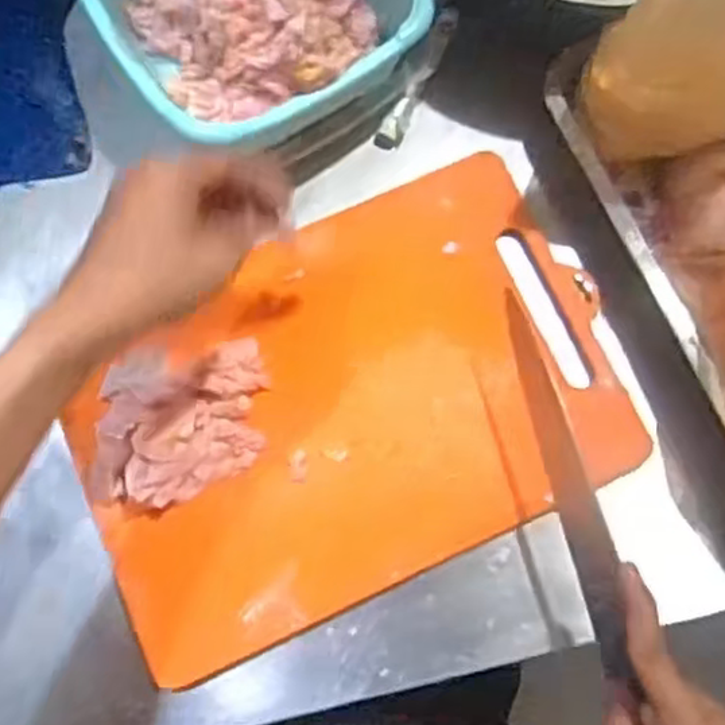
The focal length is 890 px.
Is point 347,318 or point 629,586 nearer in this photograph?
point 629,586

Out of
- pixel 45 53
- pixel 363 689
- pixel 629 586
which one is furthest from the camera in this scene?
pixel 45 53

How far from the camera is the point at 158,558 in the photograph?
57.6cm

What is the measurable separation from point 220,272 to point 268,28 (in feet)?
0.755

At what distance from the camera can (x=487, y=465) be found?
586mm

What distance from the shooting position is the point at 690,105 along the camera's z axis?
54.4cm

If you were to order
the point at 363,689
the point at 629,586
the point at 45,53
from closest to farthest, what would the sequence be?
the point at 629,586
the point at 363,689
the point at 45,53

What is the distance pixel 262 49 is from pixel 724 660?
4.097ft

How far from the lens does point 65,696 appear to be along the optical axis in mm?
577

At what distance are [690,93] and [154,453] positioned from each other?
400mm

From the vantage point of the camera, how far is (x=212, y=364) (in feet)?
1.928

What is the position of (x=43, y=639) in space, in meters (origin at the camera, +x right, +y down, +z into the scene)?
(-0.201, 0.175, 0.584)

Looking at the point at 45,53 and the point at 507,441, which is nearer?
the point at 507,441

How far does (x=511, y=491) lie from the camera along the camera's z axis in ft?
1.914

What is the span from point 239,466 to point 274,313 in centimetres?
10.7

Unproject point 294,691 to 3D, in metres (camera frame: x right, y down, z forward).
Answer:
(-0.041, 0.206, 0.567)

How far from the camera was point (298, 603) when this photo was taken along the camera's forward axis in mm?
574

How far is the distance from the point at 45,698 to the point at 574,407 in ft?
1.273

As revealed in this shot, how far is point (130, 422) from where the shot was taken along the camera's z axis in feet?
1.867

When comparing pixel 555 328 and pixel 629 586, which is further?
pixel 555 328

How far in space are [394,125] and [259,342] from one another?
18.7 centimetres

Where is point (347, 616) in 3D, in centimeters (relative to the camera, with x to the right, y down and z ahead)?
(-0.9, 16.2, 57.5)

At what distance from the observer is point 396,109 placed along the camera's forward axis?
0.643 m
